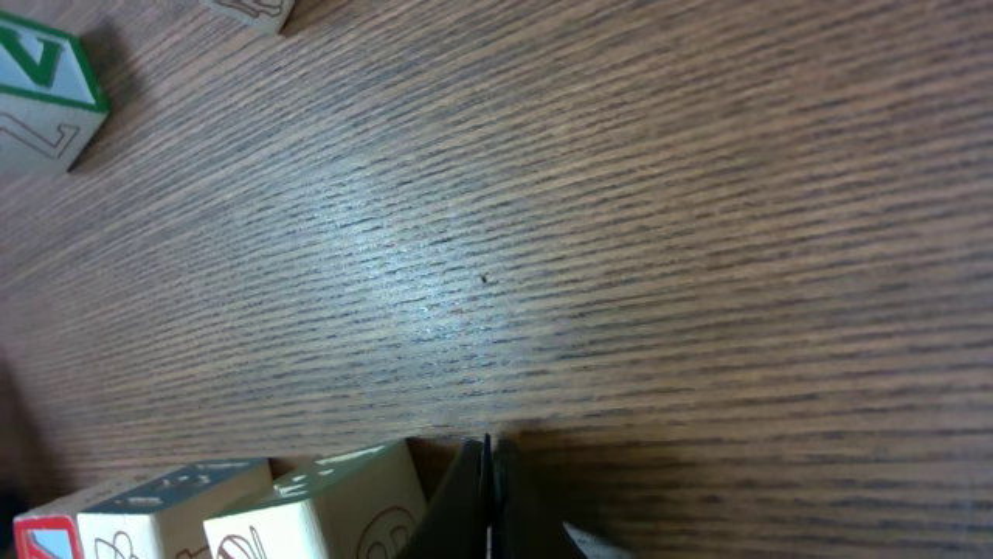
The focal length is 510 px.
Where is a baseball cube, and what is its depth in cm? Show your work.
Pixel: (53, 101)
Opposite edges: (54, 30), (54, 173)
Size in the image = 173 − 30 = 143 px
Actual size ≈ 4.1 cm
Distance from the camera = focal length × actual size ÷ size in the image = 510 × 4.1 ÷ 143 = 14.6 cm
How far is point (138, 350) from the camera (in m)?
0.15
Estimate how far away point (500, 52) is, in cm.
9.4
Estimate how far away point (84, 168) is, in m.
0.15
